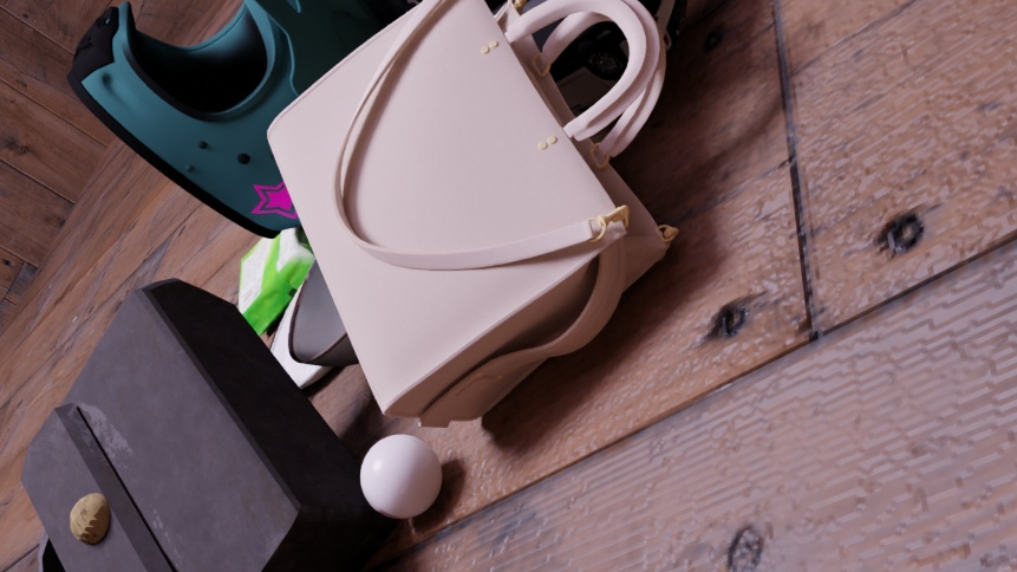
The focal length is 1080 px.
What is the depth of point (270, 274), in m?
0.924
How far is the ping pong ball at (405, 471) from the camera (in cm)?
53.5
